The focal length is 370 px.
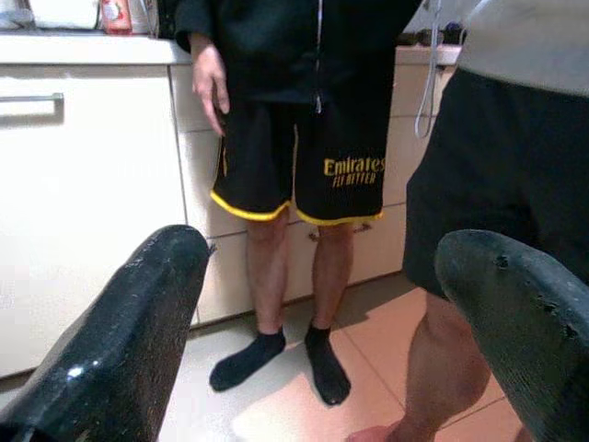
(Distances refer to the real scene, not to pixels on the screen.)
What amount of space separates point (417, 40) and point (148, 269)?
103.9 centimetres

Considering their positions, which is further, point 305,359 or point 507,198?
point 305,359

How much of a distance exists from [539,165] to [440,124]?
0.13 m

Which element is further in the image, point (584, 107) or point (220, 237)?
point (220, 237)

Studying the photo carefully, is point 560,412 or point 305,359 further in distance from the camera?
point 305,359

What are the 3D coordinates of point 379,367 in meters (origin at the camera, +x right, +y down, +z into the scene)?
(0.225, 0.397, 0.963)

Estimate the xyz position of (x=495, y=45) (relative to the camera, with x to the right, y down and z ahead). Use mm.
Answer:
(166, -139, 302)

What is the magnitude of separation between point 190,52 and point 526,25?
1.793 feet

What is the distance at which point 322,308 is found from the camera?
37.20 inches

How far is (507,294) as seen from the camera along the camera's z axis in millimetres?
75

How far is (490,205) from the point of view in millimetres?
354

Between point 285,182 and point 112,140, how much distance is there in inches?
12.99

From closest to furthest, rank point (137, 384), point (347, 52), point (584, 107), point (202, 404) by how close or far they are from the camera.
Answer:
point (137, 384) → point (584, 107) → point (347, 52) → point (202, 404)

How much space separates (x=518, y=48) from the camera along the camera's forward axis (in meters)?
0.28

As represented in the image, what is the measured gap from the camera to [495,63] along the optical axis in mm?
309

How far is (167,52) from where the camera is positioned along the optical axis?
653mm

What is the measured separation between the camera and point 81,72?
62.3cm

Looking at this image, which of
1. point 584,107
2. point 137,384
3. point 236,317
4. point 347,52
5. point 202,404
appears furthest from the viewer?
point 236,317

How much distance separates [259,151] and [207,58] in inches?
6.67

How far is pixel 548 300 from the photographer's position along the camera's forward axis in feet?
0.21

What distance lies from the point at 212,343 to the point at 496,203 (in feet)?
2.74

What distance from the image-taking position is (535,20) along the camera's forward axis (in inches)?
10.24

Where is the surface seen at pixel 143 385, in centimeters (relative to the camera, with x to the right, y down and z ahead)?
(-2.6, 2.9, 6.3)
